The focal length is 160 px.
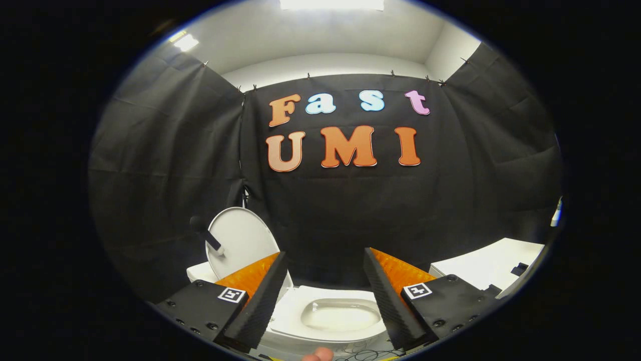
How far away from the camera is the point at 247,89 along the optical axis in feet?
4.706

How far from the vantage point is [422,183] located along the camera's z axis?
3.449 feet

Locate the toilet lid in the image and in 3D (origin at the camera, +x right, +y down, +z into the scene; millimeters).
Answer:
(241,242), at (-310, 232, 515)

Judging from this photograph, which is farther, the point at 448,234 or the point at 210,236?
the point at 448,234

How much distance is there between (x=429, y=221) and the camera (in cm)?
103.9

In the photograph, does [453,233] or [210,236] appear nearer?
[210,236]

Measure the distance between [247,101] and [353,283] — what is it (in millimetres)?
2217

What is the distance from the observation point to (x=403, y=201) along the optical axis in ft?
3.503

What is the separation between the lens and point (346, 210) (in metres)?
1.123

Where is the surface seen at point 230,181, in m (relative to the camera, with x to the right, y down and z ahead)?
(-0.794, -0.057, 1.205)

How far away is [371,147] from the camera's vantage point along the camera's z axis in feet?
3.594

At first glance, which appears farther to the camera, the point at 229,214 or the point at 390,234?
the point at 390,234

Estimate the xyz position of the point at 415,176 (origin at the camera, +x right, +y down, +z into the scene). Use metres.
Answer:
(0.654, -0.091, 1.059)

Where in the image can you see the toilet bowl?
(341, 314)

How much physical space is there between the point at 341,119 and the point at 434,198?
3.232 ft

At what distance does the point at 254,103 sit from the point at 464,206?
2212 mm

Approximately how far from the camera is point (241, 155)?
52.47 inches

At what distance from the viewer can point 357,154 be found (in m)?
1.095

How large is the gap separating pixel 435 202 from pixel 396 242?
0.456 meters
